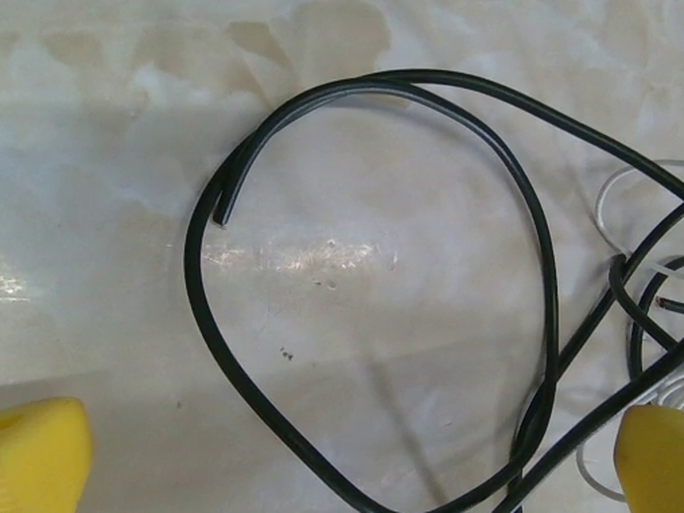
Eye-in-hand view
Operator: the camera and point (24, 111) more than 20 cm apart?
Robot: No
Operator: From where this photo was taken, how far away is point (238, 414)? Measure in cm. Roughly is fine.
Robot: 12 cm
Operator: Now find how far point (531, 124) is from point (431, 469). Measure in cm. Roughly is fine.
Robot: 10 cm
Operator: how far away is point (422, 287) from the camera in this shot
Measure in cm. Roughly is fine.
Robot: 13 cm
